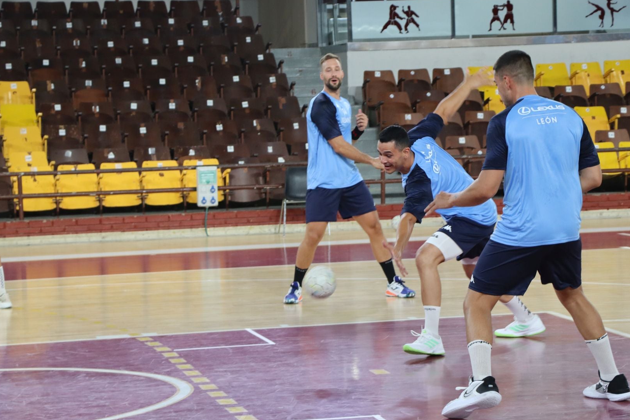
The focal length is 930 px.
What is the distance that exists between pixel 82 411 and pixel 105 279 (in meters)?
5.75

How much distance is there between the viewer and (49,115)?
16.9 metres

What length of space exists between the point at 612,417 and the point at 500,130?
1509mm

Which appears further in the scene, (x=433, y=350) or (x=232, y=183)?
(x=232, y=183)

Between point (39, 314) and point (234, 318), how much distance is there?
1.83 meters

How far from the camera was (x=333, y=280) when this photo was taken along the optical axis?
25.5 ft

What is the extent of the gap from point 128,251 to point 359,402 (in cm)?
890

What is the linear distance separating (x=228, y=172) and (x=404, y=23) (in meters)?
6.49

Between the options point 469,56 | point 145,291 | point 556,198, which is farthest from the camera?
point 469,56

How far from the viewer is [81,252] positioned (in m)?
13.5

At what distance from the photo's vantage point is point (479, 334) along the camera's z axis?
472cm

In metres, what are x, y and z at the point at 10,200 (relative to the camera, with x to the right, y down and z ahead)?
(-5.07, -0.16, 15.46)

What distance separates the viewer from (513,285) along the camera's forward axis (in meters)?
4.74

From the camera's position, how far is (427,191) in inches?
248

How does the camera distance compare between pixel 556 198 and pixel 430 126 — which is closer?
pixel 556 198

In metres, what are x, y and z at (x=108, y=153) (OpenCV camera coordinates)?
(-3.56, -0.97, 16.01)

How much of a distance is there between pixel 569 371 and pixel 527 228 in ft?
4.60

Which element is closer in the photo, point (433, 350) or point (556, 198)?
point (556, 198)

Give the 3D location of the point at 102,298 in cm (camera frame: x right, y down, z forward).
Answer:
(-210, 87, 920)

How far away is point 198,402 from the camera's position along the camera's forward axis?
507cm

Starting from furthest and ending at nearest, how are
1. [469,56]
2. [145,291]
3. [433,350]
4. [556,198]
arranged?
[469,56]
[145,291]
[433,350]
[556,198]

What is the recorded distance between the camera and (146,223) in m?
15.3

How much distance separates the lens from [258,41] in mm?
20800
